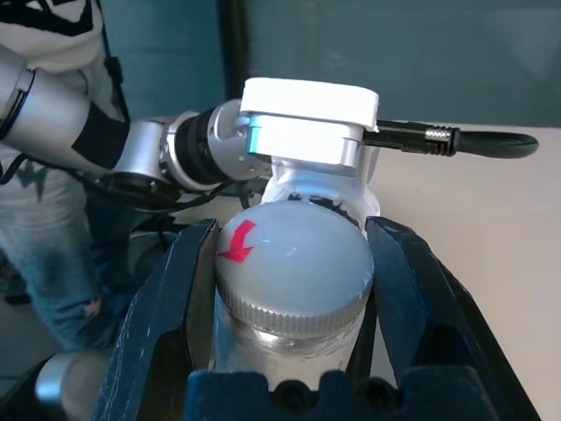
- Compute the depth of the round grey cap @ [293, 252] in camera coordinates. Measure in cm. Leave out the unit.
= 12.2
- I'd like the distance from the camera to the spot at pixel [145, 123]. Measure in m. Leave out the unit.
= 0.315
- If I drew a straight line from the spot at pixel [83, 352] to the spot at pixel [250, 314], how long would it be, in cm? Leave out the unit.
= 48.6
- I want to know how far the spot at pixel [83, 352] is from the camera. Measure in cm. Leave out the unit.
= 49.4
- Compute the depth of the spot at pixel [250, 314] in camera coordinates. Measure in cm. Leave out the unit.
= 11.1
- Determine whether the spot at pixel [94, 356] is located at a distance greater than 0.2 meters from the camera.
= Yes
